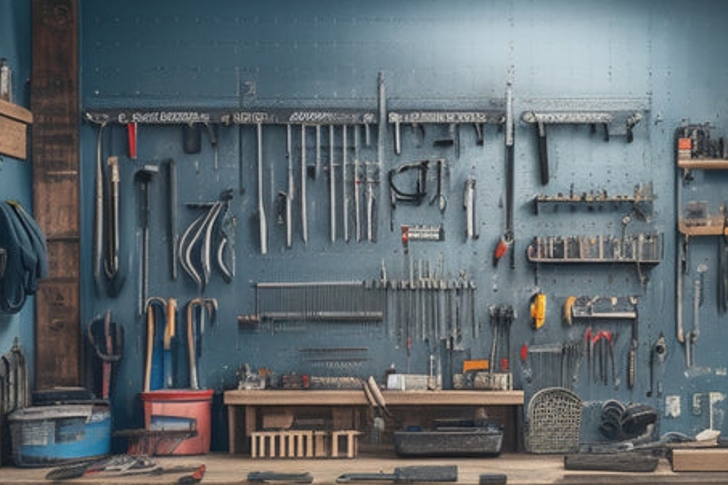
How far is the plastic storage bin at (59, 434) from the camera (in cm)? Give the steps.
Edges: (8, 438), (112, 430)
Physical size across the view ≈ 38.3 cm
Size in the image = √((112 − 8)² + (438 − 430)²) = 104 px
Focal length ≈ 1340 px
Depth = focal length × physical size ÷ size in the image = 1340 × 38.3 ÷ 104 = 493.5 cm
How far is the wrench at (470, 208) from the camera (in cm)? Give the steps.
Edges: (469, 176), (471, 240)
Physical size across the view ≈ 25.6 cm
Size in the image = √((471 − 469)² + (240 − 176)²) = 64 px
Depth = focal length × physical size ÷ size in the image = 1340 × 25.6 ÷ 64 = 536.0 cm
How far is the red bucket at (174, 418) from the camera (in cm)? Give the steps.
Edges: (143, 422), (211, 422)
Physical size across the view ≈ 26.7 cm
Size in the image = 211 − 143 = 68 px
Depth = focal length × physical size ÷ size in the image = 1340 × 26.7 ÷ 68 = 526.1 cm
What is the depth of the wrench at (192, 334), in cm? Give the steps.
Edges: (211, 298), (190, 388)
Physical size across the view ≈ 37.5 cm
Size in the image = √((211 − 190)² + (388 − 298)²) = 92 px
Depth = focal length × physical size ÷ size in the image = 1340 × 37.5 ÷ 92 = 546.2 cm
